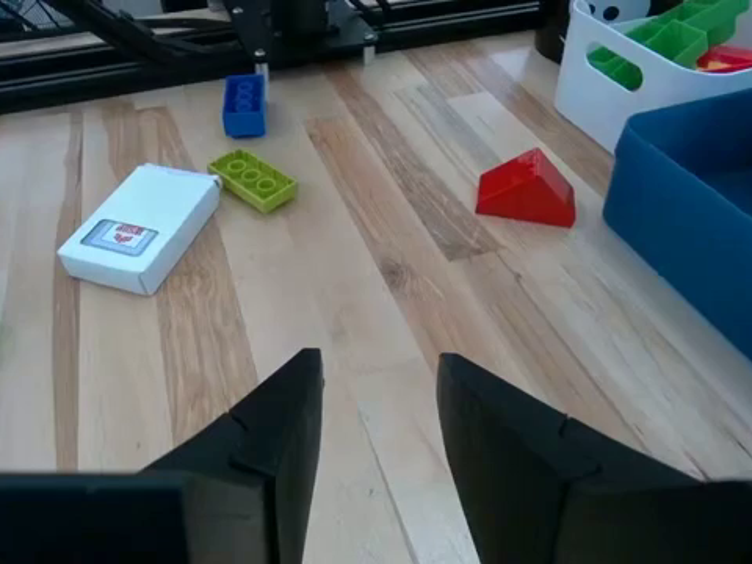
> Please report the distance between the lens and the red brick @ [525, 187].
Roughly 328 millimetres.
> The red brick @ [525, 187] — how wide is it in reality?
It's about 61 millimetres across.
